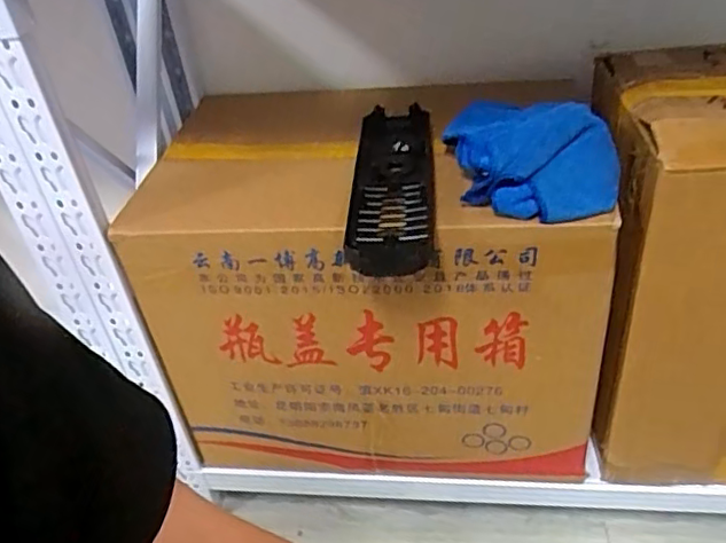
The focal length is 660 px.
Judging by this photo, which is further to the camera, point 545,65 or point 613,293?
point 545,65

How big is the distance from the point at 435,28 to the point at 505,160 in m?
0.34

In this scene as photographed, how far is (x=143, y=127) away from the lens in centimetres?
101.3

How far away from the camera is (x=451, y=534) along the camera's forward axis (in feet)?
3.55

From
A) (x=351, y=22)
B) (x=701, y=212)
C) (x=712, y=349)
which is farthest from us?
(x=351, y=22)

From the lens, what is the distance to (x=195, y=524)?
13.37 inches

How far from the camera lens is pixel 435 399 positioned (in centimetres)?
88.5

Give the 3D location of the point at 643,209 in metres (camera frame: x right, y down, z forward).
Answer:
(0.294, -0.065, 0.694)

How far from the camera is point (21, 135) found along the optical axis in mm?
713

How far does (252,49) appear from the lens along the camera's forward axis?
1.13m

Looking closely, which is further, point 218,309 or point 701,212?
point 218,309

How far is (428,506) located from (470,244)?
0.59 metres

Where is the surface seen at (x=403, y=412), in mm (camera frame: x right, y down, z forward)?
(55, 195, 913)

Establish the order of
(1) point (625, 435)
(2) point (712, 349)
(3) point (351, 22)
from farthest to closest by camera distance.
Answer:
(3) point (351, 22), (1) point (625, 435), (2) point (712, 349)

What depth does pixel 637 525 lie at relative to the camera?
1.05 m

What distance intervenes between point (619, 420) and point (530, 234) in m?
0.35

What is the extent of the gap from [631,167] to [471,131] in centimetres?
18.3

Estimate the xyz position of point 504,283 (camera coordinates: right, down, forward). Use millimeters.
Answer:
(159, 14, 749)

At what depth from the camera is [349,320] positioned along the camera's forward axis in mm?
814

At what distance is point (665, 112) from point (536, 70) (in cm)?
28.9

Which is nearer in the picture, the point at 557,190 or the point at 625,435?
the point at 557,190

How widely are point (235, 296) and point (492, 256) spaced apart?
1.036 feet

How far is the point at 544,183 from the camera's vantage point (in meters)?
0.69
